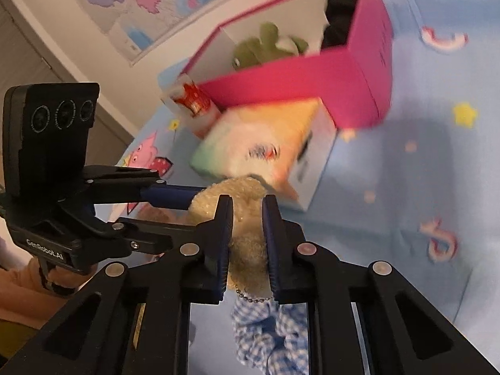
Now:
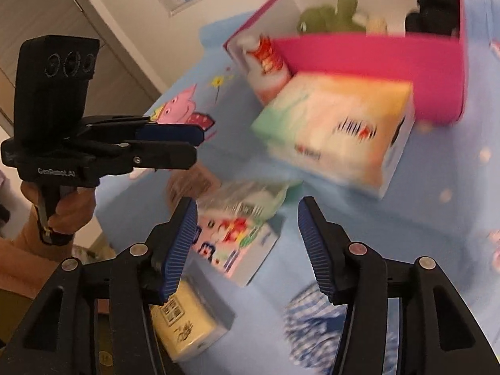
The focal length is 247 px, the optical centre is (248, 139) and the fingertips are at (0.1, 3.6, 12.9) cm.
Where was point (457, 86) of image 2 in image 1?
[361, 90]
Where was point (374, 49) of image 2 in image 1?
[285, 73]
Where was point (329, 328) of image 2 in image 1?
[263, 329]
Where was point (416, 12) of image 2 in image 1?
[328, 25]
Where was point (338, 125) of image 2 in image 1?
[250, 152]
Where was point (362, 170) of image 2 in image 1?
[274, 188]
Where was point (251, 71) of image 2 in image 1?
[184, 115]
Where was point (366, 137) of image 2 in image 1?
[272, 158]
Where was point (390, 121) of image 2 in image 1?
[294, 139]
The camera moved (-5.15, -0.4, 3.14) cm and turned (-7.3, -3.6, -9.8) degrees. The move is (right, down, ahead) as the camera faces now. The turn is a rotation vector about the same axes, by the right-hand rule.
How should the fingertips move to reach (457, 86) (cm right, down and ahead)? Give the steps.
Same point in image 1: (361, 90)
Lens distortion: too large to triangulate
Estimated depth ≈ 13.5 cm
Right of the camera ≈ 16.0 cm
Down from the camera ≈ -4.1 cm
Offset = (right, down, depth) - fingertips = (16.0, -4.1, 13.5) - (0.1, 3.6, 12.9) = (15.9, -7.7, 0.6) cm
Would closing now pinch that exact spot? no
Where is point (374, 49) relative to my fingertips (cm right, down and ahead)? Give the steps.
Same point in image 1: (285, 73)
Lens distortion: too large to triangulate
Estimated depth ≈ 16.8 cm
Right of the camera ≈ 10.0 cm
Down from the camera ≈ -7.2 cm
Offset = (right, down, depth) - fingertips = (10.0, -7.2, 16.8) - (0.1, 3.6, 12.9) = (9.9, -10.8, 3.9) cm
Would closing now pinch that exact spot? no
